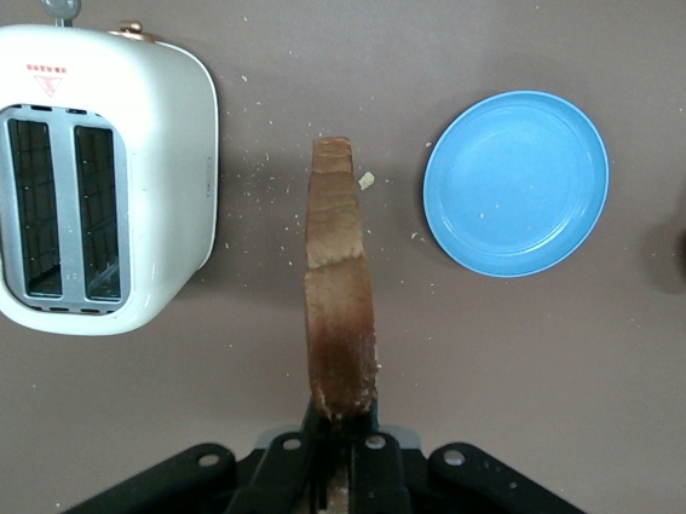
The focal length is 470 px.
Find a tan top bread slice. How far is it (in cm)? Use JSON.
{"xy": [339, 302], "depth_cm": 13.1}
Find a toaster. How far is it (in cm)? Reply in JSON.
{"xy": [99, 120], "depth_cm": 31.1}
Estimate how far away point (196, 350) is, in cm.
54.0
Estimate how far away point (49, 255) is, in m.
0.372
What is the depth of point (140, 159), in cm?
31.8
